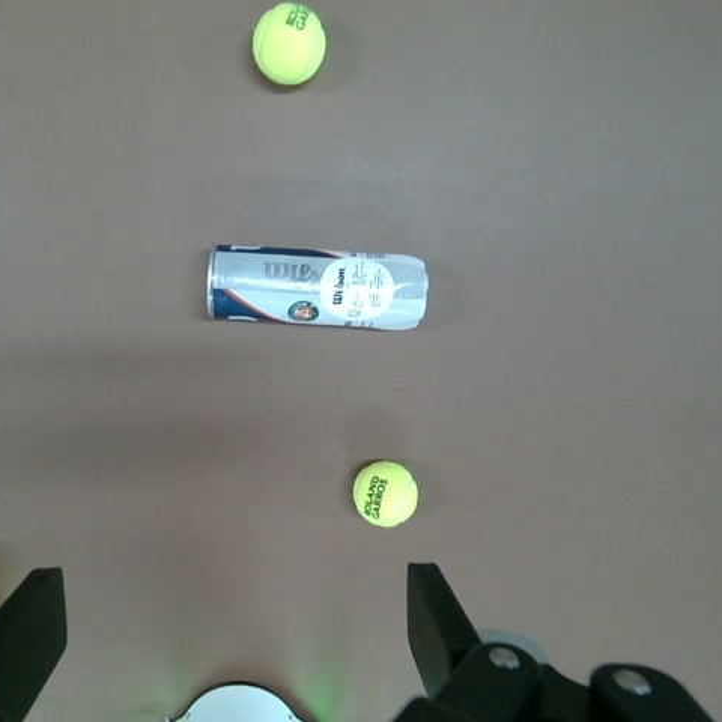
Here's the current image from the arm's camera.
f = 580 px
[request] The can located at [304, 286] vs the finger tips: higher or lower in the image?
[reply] Higher
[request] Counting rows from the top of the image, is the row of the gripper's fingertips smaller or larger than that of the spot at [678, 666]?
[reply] Smaller
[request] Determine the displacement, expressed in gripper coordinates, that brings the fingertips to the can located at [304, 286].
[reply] 4.2 cm right, then 8.7 cm up, then 40.1 cm forward
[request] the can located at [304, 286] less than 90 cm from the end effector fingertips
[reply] Yes
